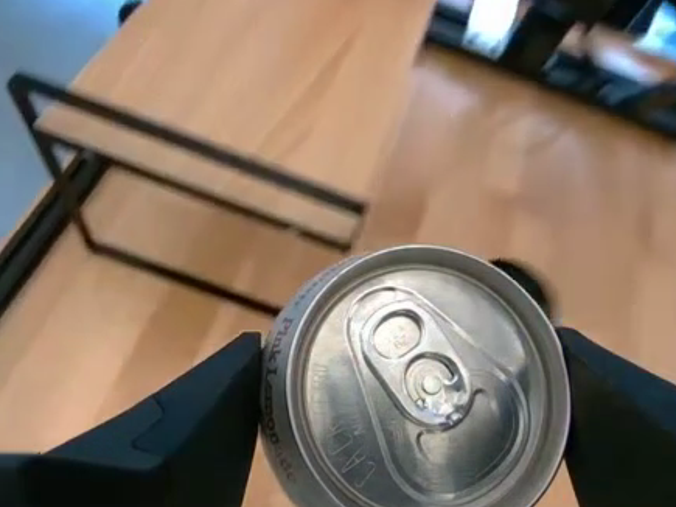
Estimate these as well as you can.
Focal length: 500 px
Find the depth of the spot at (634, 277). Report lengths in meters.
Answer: 0.512 meters
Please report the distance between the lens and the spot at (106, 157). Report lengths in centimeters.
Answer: 29.6 centimeters
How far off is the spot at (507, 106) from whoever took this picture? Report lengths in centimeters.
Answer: 60.4 centimeters
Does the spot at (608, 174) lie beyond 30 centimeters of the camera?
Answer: yes
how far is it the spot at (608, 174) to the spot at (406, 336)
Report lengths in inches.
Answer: 22.8 inches
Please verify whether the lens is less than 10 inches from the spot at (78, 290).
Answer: no
